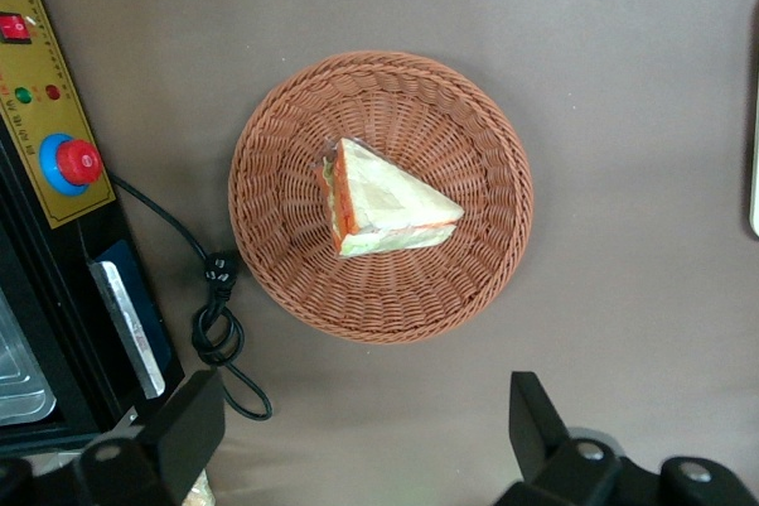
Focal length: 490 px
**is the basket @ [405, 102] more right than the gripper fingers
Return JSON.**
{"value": true}

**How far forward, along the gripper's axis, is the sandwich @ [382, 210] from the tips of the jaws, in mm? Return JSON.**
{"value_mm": 259}

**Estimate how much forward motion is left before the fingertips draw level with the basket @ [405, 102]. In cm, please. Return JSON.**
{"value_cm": 33.9}

